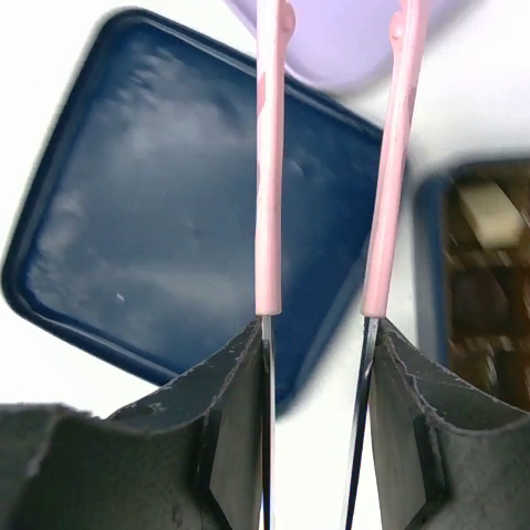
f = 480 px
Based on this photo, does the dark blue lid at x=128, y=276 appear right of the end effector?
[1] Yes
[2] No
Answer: [2]
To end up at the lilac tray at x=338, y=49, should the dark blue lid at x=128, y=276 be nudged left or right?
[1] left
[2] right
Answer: [2]
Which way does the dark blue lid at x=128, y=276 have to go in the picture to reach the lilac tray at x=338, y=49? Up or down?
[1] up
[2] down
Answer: [1]
